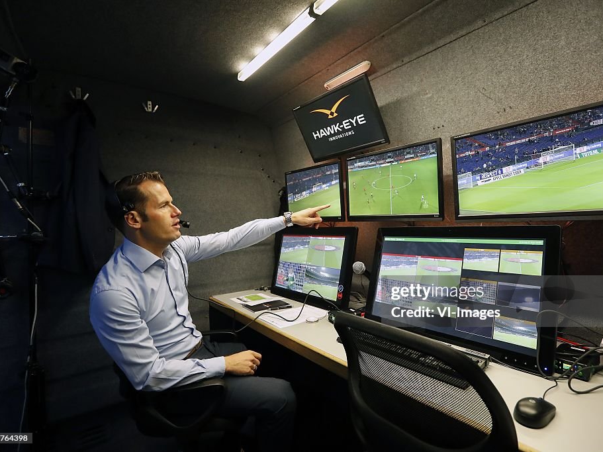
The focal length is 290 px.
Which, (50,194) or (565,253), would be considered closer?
(565,253)

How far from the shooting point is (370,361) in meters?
0.78

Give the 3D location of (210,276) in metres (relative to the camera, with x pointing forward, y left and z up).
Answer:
(2.48, 0.75, -0.42)

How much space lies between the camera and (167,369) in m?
1.08

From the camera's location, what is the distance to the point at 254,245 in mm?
2715

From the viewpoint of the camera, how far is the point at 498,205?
1.16 m

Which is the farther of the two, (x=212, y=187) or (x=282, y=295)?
(x=212, y=187)

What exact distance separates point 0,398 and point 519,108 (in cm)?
322

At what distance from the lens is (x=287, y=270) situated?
6.76ft

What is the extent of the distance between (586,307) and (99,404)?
2790 millimetres

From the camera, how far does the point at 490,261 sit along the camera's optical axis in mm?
1082

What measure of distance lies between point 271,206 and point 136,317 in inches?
71.6

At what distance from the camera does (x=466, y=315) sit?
1104 mm

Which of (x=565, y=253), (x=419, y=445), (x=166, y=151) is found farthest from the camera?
(x=166, y=151)

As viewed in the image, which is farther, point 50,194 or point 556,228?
point 50,194

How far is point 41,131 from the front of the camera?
6.55 ft

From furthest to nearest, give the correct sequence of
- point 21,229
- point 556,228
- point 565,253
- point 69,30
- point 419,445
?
point 21,229
point 69,30
point 565,253
point 556,228
point 419,445

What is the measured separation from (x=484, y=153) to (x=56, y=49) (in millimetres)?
2390

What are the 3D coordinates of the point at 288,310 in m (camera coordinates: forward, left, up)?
(1.72, 0.07, -0.50)

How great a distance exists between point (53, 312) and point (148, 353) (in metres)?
1.38

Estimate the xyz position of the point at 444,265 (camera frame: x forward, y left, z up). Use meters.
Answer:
(1.21, -0.60, -0.16)

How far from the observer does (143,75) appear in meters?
2.12

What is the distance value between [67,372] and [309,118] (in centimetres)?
231
